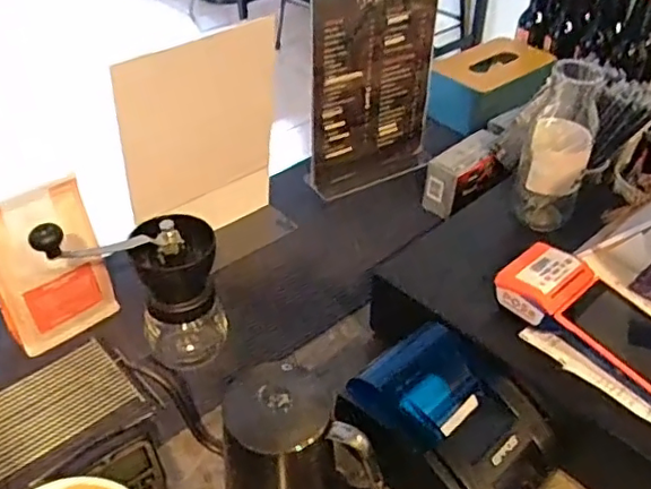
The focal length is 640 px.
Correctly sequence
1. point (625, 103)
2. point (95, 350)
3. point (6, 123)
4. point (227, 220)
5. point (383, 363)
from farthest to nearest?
point (6, 123) > point (227, 220) > point (625, 103) > point (95, 350) > point (383, 363)

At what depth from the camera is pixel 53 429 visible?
60.8 cm

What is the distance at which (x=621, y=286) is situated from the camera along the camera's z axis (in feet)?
2.09

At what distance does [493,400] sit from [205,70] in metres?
0.48

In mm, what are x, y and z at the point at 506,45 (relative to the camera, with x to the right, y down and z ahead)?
(316, -346, 1113)

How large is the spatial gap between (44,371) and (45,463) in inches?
3.66

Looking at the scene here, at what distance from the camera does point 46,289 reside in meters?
0.70

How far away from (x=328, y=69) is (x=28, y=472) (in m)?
0.58

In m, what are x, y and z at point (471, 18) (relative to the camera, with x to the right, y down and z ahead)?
(0.601, -0.926, 2.618)

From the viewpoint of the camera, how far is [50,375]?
2.111 ft

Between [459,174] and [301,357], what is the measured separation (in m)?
0.33

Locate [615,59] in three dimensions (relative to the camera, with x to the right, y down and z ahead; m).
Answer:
(0.483, -0.308, 1.065)

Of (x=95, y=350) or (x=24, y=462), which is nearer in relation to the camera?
(x=24, y=462)

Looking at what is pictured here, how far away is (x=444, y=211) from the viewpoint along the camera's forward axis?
903 millimetres

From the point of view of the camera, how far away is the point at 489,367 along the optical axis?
612 mm

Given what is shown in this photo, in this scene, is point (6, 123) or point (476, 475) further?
point (6, 123)

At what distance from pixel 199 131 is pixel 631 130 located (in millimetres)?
530

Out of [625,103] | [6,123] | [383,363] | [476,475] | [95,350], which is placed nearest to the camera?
[476,475]

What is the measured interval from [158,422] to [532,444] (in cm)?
36.4

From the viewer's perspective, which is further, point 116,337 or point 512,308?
point 116,337

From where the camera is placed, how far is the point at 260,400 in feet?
1.72

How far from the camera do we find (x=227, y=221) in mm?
868

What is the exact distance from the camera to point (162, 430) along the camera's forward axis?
65.4 cm
